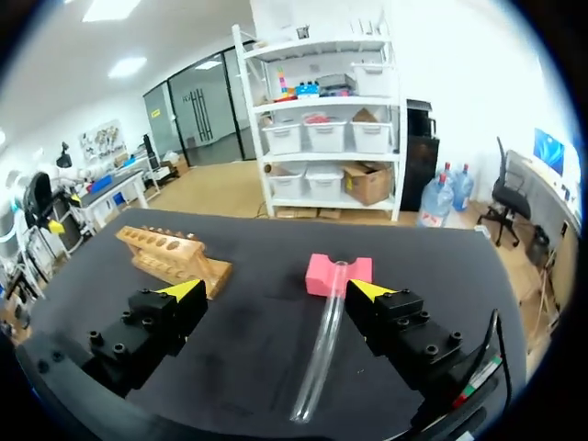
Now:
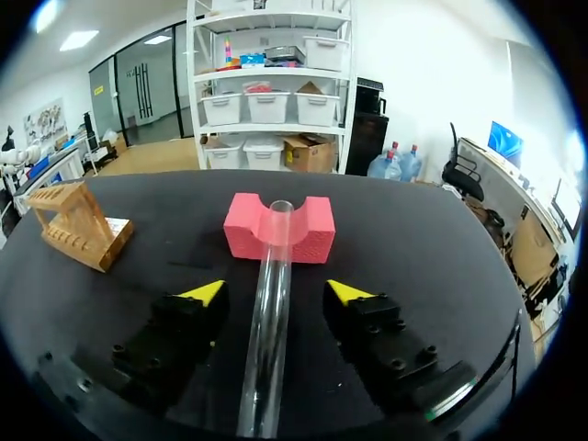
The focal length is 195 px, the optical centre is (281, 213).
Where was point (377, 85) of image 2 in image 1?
[425, 106]
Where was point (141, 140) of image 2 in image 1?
[202, 161]
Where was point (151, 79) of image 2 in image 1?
[207, 103]
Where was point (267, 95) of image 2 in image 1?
[325, 125]
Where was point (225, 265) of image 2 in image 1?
[303, 298]
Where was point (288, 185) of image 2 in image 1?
[348, 235]
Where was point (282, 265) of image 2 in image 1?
[339, 303]
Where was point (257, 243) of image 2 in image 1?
[325, 287]
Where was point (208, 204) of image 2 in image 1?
[288, 252]
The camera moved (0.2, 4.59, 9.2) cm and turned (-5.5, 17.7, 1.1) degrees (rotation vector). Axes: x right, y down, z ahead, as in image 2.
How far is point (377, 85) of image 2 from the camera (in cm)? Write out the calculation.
In image 1: (425, 106)
Lens distortion: too large to triangulate
Depth ≈ 127.9 cm
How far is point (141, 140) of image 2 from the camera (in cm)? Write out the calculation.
In image 1: (202, 161)
Lens distortion: too large to triangulate
Depth ≈ 303.5 cm
